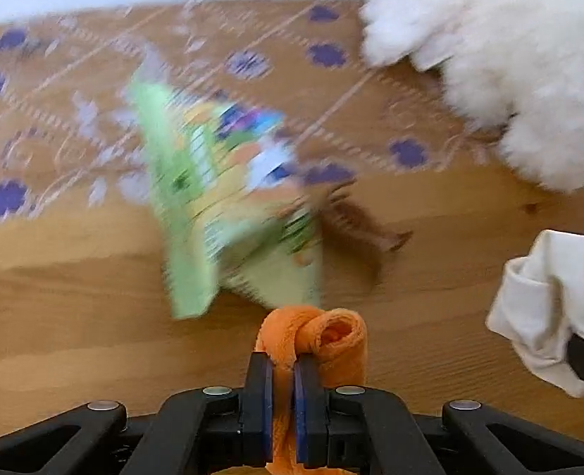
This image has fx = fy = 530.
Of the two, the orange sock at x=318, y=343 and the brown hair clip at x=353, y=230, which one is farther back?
The brown hair clip.

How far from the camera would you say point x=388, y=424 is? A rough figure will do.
~9 cm.

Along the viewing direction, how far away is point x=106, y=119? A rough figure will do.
~31 cm.

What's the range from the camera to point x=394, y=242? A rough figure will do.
~27 cm.

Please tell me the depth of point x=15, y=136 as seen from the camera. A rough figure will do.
~30 cm.

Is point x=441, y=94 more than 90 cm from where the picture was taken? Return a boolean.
False

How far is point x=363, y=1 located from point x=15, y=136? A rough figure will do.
~31 cm.

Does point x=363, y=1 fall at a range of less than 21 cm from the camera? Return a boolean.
False

